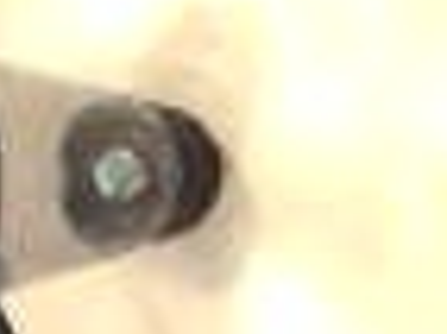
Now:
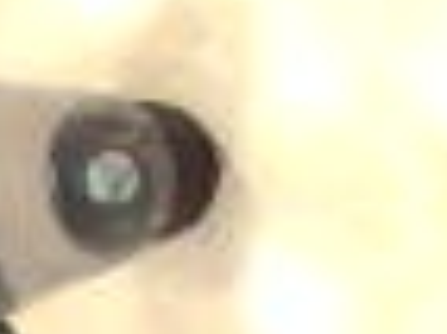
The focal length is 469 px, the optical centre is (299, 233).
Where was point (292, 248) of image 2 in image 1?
[290, 256]
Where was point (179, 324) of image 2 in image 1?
[174, 325]
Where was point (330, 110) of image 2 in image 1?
[334, 123]
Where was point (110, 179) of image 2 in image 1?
[117, 175]
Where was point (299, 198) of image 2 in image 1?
[299, 207]
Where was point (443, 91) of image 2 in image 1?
[444, 111]
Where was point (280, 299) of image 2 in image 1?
[274, 305]
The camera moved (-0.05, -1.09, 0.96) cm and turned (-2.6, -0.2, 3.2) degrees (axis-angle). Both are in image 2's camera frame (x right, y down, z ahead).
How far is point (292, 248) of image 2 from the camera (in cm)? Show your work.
Same point in image 1: (290, 256)
Lens distortion: small
Corrected for the turn = (290, 256) rotated by (2.6, 0.2, -3.2) degrees = (292, 235)
Disparity in y = 235 - 248 = -13 px
Pixels from centre = 235 - 233 = 2 px
Depth = (focal length * move down - pixels from centre * move ahead) / disparity = (469 * (-1.09) - 2 * 0.96) / (-13) = (-511.21 - 1.92) / (-13) = -513.13 / (-13) = 39.5 cm
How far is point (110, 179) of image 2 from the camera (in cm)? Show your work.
Same point in image 1: (117, 175)
Lens distortion: too large to triangulate
Depth ≈ 23.6 cm
